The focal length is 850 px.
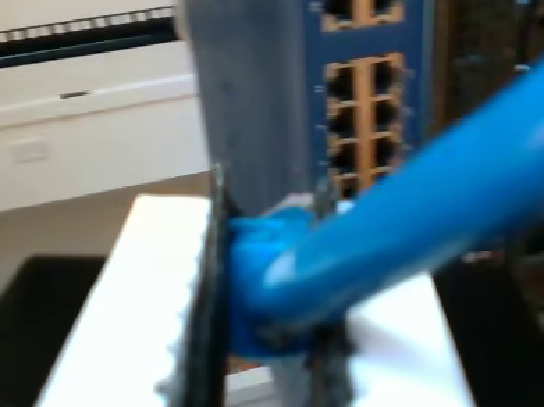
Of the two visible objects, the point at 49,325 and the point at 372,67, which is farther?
the point at 372,67

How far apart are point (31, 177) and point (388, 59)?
2.524m

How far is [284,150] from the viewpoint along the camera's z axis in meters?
0.318

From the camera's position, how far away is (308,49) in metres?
0.269

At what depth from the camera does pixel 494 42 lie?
0.902ft

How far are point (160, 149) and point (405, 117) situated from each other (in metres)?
2.525

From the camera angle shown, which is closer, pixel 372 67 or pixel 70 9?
pixel 372 67

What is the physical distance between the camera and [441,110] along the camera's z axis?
288 millimetres

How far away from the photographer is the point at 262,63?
31.7 centimetres

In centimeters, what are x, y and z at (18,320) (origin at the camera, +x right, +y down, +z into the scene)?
(-2.5, 1.2, 8.5)

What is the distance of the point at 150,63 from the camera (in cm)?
266.7

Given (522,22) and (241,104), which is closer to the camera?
(522,22)

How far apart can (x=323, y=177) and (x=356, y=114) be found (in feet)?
0.085

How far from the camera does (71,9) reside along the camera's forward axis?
8.395 feet

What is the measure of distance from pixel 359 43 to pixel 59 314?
0.662 ft

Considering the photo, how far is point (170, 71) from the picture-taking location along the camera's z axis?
8.835 ft

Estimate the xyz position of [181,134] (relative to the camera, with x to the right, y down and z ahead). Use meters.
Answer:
(-0.295, -0.227, 2.779)
